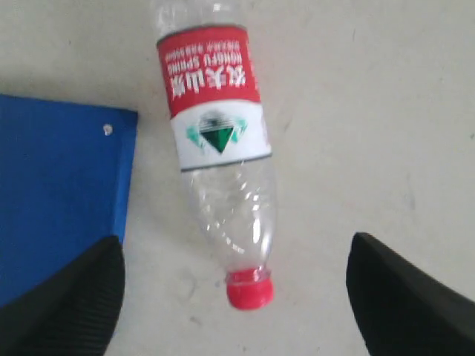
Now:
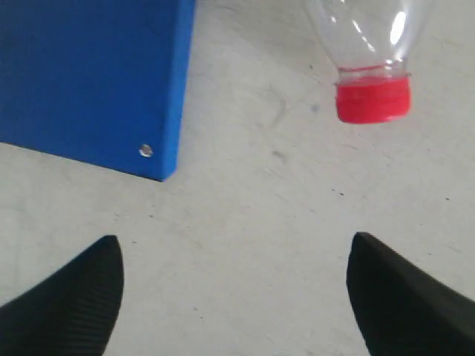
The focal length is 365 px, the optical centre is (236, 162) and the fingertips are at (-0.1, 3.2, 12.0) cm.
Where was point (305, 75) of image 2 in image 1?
[208, 260]
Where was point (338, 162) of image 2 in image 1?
[238, 324]
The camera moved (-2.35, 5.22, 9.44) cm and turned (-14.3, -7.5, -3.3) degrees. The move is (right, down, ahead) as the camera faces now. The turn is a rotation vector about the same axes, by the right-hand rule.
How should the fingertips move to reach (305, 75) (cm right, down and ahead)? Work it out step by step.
In image 1: (208, 260)
Lens distortion: small
Corrected for the turn = (208, 260) rotated by (14.3, 7.5, 3.3) degrees = (253, 166)
Disparity in y = 166 - 75 = 91 px
Pixels from centre = 166 - 162 = 4 px
Depth = (focal length × move down - pixels from centre × move ahead) / disparity = (365 × 5.22 - 4 × 9.44) / 91 = (1905.3 - 37.76) / 91 = 1867.54 / 91 = 20.5 cm
Right of the camera = (x - centre x) × depth / focal length = (305 - 236) × 20.5 / 365 = 3.9 cm
Down from the camera = (y - centre y) × depth / focal length = (75 - 162) × 20.5 / 365 = -4.9 cm
From the fingertips = (right, down, depth) - fingertips = (3.9, -4.9, 20.5) - (-0.1, 3.2, 12.0) = (4.0, -8.1, 8.5) cm
Between the fingers? no
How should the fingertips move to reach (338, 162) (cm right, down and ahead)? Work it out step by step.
In image 1: (238, 324)
Lens distortion: small
Corrected for the turn = (238, 324) rotated by (14.3, 7.5, 3.3) degrees = (278, 226)
Disparity in y = 226 - 162 = 64 px
Pixels from centre = 226 - 162 = 64 px
Depth = (focal length × move down - pixels from centre × move ahead) / disparity = (365 × 5.22 - 64 × 9.44) / 64 = (1905.3 - 604.16) / 64 = 1301.14 / 64 = 20.3 cm
Right of the camera = (x - centre x) × depth / focal length = (338 - 236) × 20.3 / 365 = 5.7 cm
Down from the camera = (y - centre y) × depth / focal length = (162 - 162) × 20.3 / 365 = 0.0 cm
From the fingertips = (right, down, depth) - fingertips = (5.7, 0.0, 20.3) - (-0.1, 3.2, 12.0) = (5.8, -3.2, 8.3) cm
Between the fingers? no
